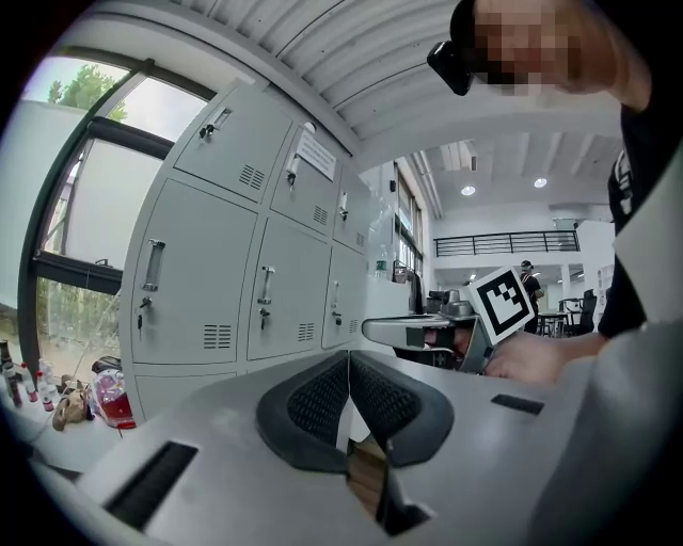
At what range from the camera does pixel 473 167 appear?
371.3cm

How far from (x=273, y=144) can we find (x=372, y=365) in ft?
2.172

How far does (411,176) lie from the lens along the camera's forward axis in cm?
447.4

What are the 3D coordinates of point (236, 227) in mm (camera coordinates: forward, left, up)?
(372, 285, 120)

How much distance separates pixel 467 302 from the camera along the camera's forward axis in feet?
0.500

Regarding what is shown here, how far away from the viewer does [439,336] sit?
0.152m

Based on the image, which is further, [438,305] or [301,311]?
[438,305]

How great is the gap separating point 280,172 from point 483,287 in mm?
605

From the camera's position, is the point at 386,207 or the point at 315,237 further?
the point at 386,207

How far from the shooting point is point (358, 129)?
1.440 metres

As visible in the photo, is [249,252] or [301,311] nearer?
[249,252]

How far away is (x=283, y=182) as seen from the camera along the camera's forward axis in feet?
1.582

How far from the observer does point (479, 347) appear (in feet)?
0.385

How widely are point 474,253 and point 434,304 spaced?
462.1 cm

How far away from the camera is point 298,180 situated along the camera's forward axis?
53.0 cm

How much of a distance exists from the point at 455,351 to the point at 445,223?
305.46 inches

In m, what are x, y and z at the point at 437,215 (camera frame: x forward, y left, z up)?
(6.449, -4.177, 2.568)

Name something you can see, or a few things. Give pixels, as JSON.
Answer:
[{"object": "railed mezzanine", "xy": [513, 244]}]
